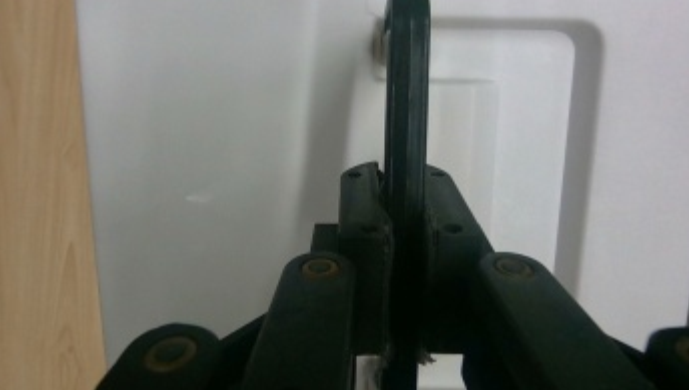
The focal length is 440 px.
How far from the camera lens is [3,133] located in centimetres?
36.2

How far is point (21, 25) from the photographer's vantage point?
13.84 inches

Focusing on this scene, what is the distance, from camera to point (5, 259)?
0.38 m

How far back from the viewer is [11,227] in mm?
371

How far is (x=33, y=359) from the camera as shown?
38.4 cm

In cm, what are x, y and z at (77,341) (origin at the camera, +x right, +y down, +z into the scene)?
(-23.2, 12.7, 38.0)

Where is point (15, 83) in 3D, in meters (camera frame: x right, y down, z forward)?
(-0.271, -0.093, 0.357)

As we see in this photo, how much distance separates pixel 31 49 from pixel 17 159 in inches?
3.61

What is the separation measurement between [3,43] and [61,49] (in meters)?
0.05

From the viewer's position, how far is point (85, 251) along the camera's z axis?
372mm

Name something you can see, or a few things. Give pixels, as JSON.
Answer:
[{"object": "handle", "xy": [407, 97]}, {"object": "lid", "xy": [227, 147]}]

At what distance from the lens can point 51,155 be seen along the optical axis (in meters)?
0.36

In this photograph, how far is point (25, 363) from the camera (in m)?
0.39
